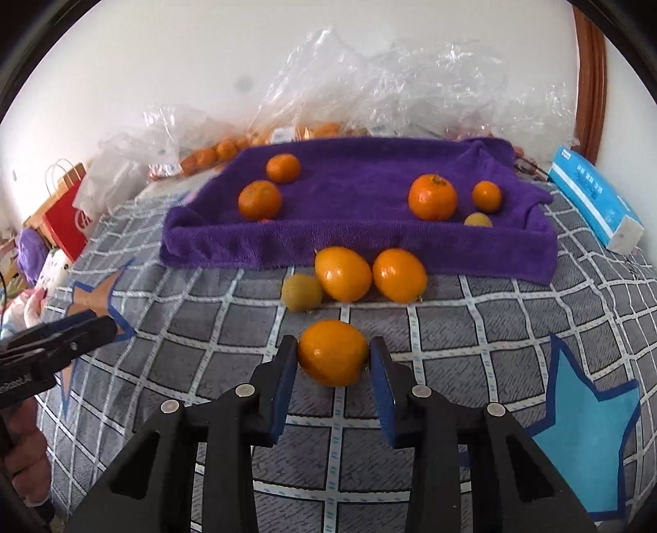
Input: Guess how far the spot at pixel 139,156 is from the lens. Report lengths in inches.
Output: Approximately 12.2 in
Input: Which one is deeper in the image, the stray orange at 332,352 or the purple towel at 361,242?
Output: The purple towel
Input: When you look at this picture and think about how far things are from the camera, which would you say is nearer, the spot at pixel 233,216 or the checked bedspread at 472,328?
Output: The checked bedspread at 472,328
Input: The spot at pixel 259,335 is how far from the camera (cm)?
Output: Approximately 15.0 cm
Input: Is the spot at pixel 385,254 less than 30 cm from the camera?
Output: Yes
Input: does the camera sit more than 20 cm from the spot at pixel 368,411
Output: No
